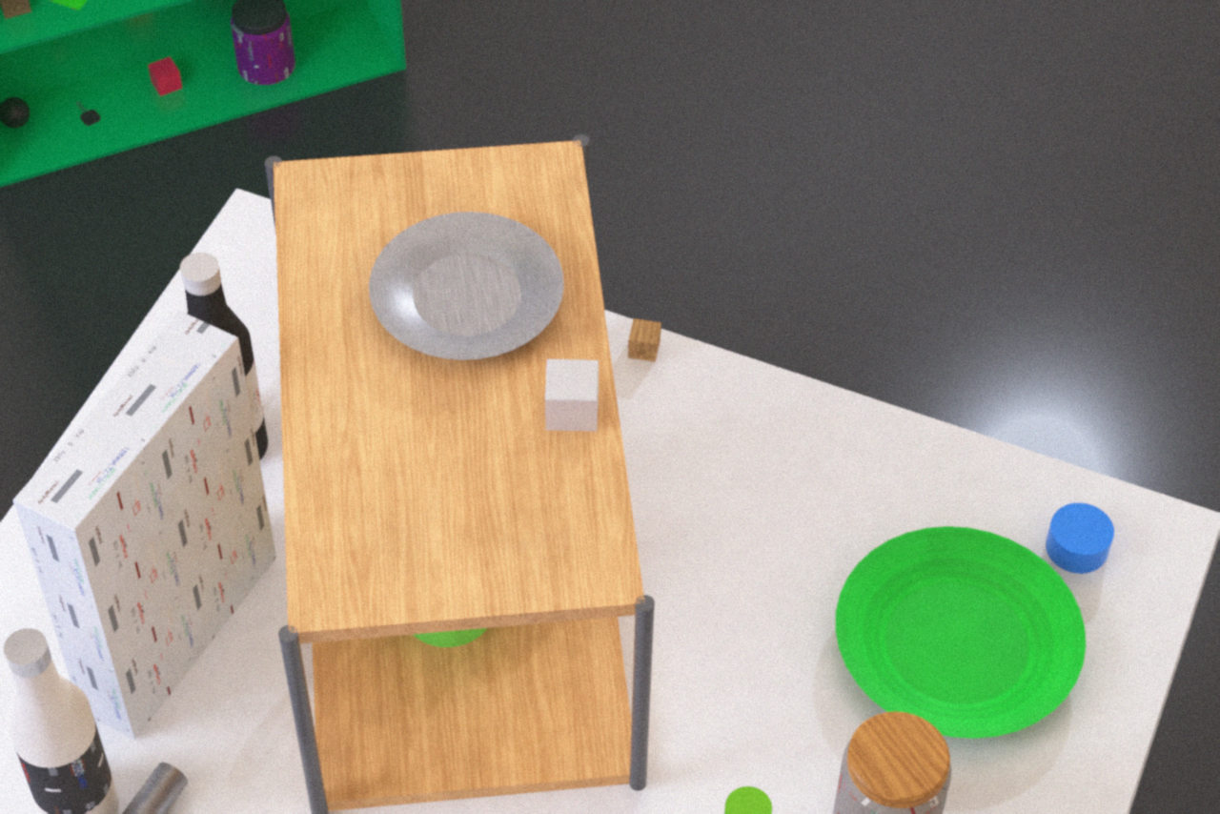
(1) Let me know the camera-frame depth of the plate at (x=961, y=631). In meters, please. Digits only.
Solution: 1.95
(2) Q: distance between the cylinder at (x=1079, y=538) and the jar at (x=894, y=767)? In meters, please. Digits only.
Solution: 0.34
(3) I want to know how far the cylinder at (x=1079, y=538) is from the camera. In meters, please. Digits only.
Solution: 1.98
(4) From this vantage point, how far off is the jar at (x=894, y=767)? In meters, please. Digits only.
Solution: 1.74
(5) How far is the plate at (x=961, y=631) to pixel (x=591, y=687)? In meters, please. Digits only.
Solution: 0.30
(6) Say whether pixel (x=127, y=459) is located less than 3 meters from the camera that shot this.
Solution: Yes.
